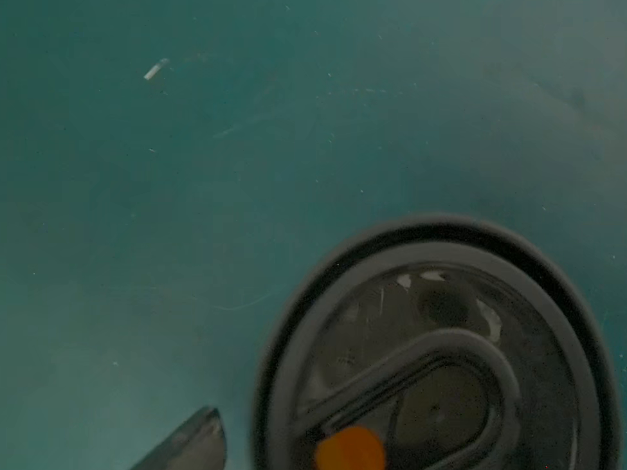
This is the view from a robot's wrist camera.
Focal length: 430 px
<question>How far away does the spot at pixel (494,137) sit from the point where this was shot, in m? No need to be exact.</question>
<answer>About 0.28 m.</answer>
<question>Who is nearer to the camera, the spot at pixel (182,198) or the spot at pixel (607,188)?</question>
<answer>The spot at pixel (607,188).</answer>
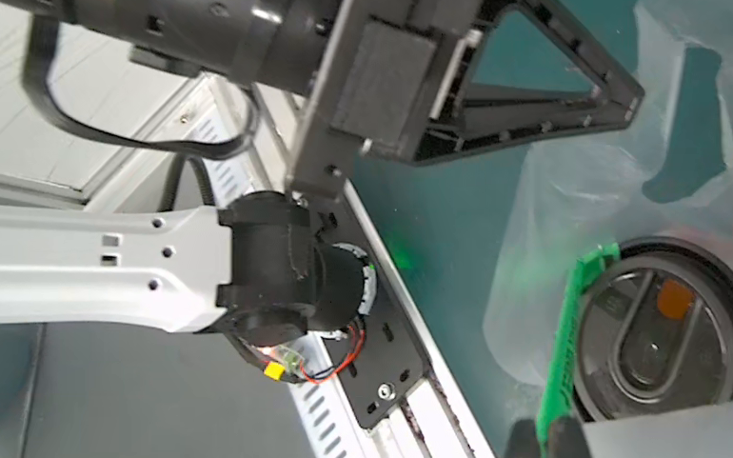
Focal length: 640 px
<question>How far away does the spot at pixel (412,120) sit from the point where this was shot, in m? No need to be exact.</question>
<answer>About 0.18 m.</answer>
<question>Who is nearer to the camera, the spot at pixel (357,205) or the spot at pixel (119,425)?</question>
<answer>The spot at pixel (357,205).</answer>
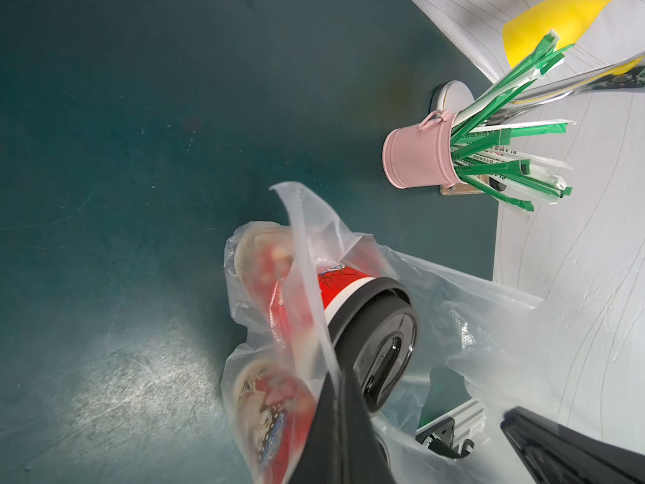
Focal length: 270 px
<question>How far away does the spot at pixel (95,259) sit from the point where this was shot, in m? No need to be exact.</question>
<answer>About 0.24 m.</answer>
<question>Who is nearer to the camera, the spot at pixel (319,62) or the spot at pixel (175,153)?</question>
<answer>The spot at pixel (175,153).</answer>
